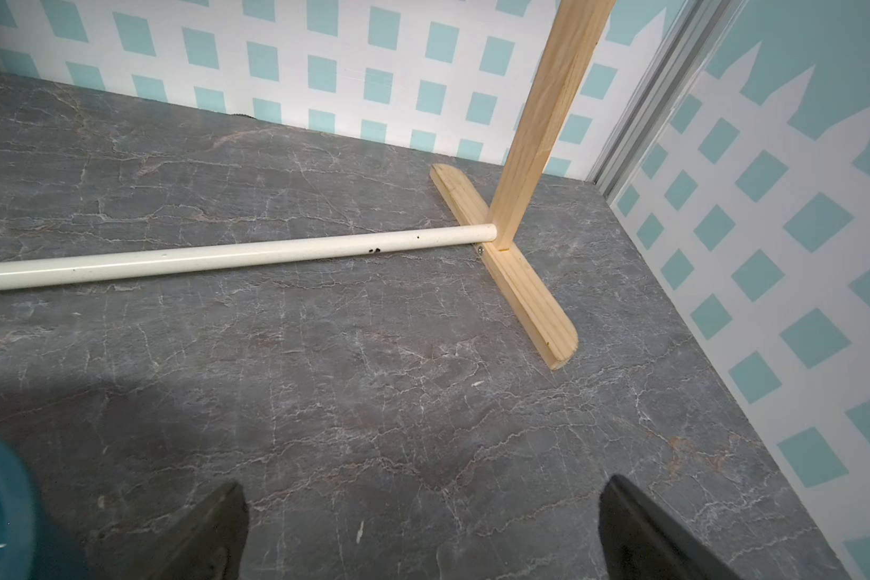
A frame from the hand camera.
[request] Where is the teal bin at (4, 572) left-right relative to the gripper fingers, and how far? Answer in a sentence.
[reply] Centering the tool tip on the teal bin at (4, 572) calls for a sideways translation of 3.9 inches left.
